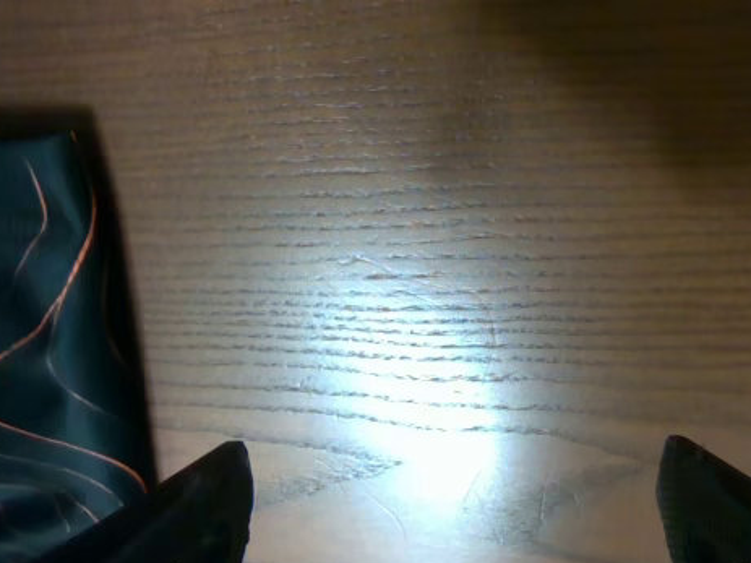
How should I move, left or right, to get my gripper in line with the black fabric at (42, 429)? -> Left
what's the forward distance to the black fabric at (42, 429) from the fingertips along the gripper's pointing direction
[inches] -> Approx. 3 in
